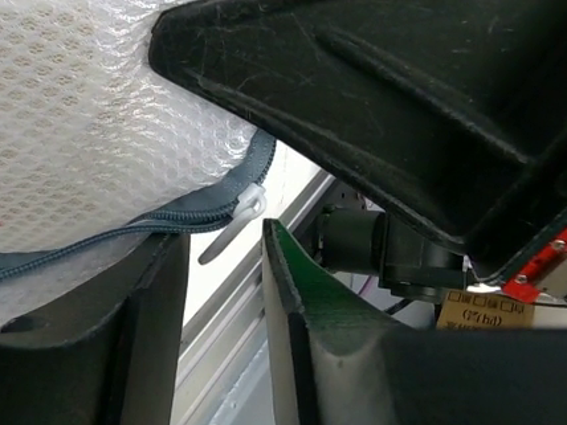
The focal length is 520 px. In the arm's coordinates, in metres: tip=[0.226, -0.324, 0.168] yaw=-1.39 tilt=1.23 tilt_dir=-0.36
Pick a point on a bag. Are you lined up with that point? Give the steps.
Bag: at (3, 131)
Where the gripper would land if it went straight down: (223, 226)
Offset right in the image ≈ -0.059 m
Offset up in the image ≈ 0.022 m
Image right, in the arm's axes = (cos(yaw), sin(yaw)) = (cos(-1.39), sin(-1.39)) = (0.180, -0.984)
Image up, in the arm's axes = (-sin(yaw), cos(yaw)) = (0.984, 0.180)
Move = offset right × image right + offset up × image up = -0.059 × (0.180, -0.984) + 0.022 × (0.984, 0.180) = (0.011, 0.062) m
Target = tip + move = (0.226, -0.324) + (0.011, 0.062) = (0.237, -0.262) m
Length of the move = √(0.011² + 0.062²) = 0.063 m
Lined up (within 0.02 m)? 0.063 ≥ 0.02, so no
